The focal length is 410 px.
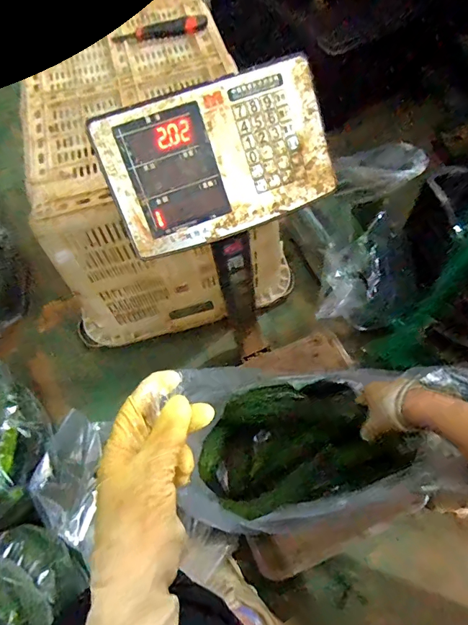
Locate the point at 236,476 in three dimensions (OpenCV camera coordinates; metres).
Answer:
(0.004, 0.266, 0.660)

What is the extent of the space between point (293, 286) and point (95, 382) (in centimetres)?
49.3

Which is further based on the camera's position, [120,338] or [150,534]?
[120,338]

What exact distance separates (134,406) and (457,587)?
0.686 metres

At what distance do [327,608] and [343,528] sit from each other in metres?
0.140

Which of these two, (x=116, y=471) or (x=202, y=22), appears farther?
(x=202, y=22)

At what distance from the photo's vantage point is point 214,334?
90.4cm

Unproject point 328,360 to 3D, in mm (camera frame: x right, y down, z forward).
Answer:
(177, 90, 760)

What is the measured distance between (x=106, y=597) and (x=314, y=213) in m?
0.840

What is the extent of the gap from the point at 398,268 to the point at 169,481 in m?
0.693

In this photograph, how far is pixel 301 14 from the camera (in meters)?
1.112

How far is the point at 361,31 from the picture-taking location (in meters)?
1.076

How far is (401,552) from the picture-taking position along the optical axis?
69.5cm

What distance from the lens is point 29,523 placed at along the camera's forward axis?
67.1 centimetres

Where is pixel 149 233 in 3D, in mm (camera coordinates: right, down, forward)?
(-92, -86, 446)

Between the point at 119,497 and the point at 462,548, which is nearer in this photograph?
the point at 119,497

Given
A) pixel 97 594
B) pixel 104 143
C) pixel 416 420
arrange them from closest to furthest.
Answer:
pixel 97 594 → pixel 104 143 → pixel 416 420

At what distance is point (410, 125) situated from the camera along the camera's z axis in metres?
1.150

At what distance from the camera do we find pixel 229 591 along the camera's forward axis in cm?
59.8

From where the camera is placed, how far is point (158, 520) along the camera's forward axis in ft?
0.864

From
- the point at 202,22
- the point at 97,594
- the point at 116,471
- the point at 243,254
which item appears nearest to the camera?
the point at 97,594

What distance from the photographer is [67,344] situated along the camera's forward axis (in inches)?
35.08

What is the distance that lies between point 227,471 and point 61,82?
74.4 centimetres
